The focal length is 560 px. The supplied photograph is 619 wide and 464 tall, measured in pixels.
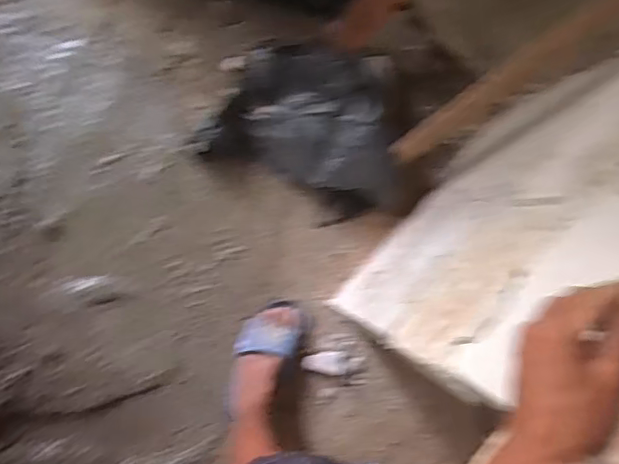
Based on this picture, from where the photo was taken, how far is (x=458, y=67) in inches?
48.28

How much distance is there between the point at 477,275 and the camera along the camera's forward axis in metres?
0.741

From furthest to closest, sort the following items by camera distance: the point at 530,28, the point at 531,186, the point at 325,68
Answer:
the point at 325,68
the point at 530,28
the point at 531,186

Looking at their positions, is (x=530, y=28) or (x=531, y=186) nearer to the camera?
(x=531, y=186)

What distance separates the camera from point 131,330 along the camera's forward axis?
1.195m

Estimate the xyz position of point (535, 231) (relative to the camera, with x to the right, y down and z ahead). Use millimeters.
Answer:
(282, 0, 695)

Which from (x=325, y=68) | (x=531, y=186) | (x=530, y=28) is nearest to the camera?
(x=531, y=186)

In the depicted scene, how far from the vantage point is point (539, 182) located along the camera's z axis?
0.780 metres

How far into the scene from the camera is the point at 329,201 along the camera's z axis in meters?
1.194

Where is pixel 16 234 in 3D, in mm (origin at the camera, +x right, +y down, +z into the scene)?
(-569, 6, 1120)

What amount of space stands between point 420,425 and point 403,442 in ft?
0.178

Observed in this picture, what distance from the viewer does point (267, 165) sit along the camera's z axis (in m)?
1.203

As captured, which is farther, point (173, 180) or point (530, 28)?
point (173, 180)

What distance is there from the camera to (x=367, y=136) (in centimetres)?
111.4

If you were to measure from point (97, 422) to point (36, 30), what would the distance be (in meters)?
0.820

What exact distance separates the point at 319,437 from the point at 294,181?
564 millimetres

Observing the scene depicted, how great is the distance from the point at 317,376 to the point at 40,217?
2.158ft

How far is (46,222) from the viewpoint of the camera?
3.752ft

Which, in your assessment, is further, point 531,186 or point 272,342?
point 272,342

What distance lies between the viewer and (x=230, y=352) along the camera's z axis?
1.234 m

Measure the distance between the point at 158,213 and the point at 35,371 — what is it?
0.390 metres

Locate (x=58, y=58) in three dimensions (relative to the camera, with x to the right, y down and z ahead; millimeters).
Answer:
(-518, -358, 1196)

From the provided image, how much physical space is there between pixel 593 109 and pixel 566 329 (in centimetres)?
57.2
